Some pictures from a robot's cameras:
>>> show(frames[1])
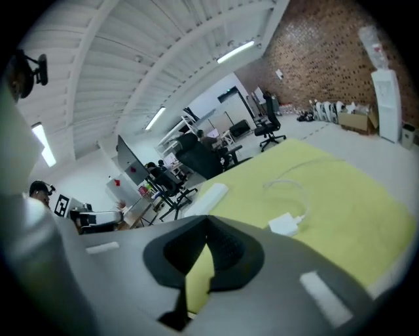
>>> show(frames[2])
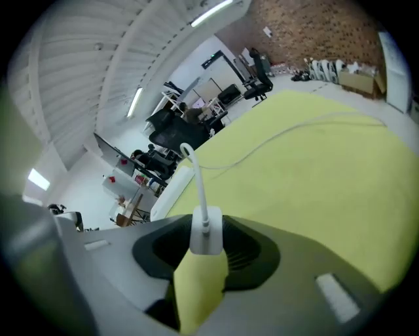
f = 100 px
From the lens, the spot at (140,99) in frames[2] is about 2.92m away.
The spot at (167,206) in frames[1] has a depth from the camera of 2.61m.
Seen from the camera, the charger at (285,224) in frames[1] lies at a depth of 0.15m.
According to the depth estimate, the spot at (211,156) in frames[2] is 0.32m from the camera.
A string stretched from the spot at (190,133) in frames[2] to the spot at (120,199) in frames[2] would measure 1.95m.
